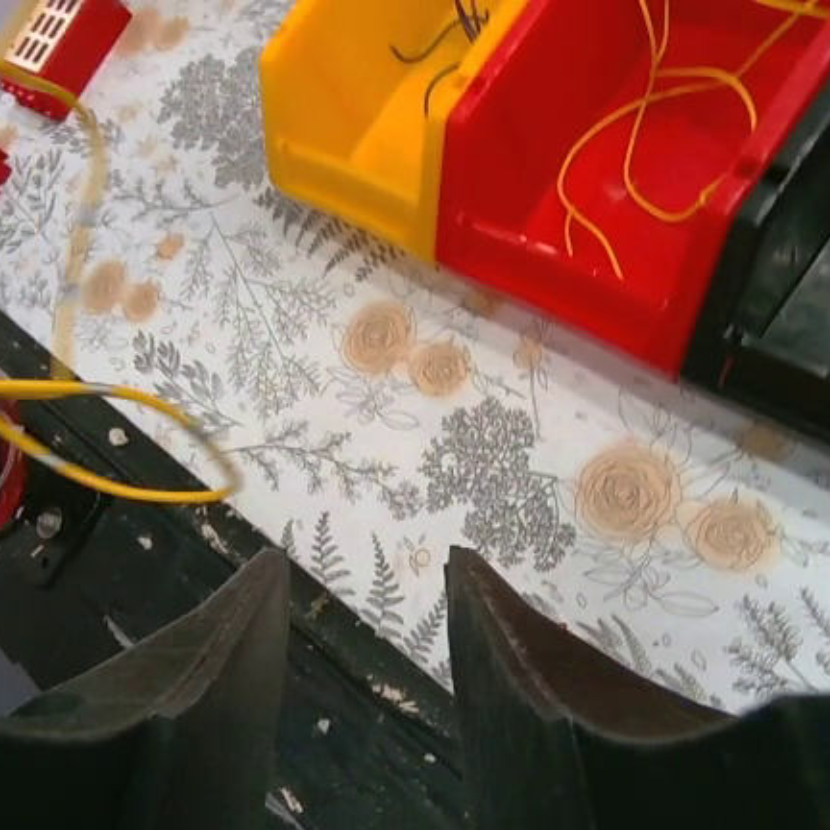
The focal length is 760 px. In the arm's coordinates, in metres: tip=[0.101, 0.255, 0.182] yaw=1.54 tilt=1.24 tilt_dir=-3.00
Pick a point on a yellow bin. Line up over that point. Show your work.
Yellow bin: pixel (348, 68)
Spot straight below the gripper: (572, 648)
Gap right in the image ≈ -0.080 m
Gap up in the image ≈ 0.295 m
Image right, in the arm's axes = (cos(yaw), sin(yaw)) = (cos(1.54), sin(1.54)) = (0.031, 1.000)
Image up, in the arm's axes = (-sin(yaw), cos(yaw)) = (-1.000, 0.031)
Move = gap right * image right + gap up * image up = -0.080 * (0.031, 1.000) + 0.295 * (-1.000, 0.031) = (-0.297, -0.071) m
Goal = tip + move = (0.101, 0.255) + (-0.297, -0.071) = (-0.196, 0.184) m
Distance to move = sqrt((-0.297)^2 + (-0.071)^2) = 0.305 m
Lined up already (within 0.02 m)? 0.305 >= 0.02, so no
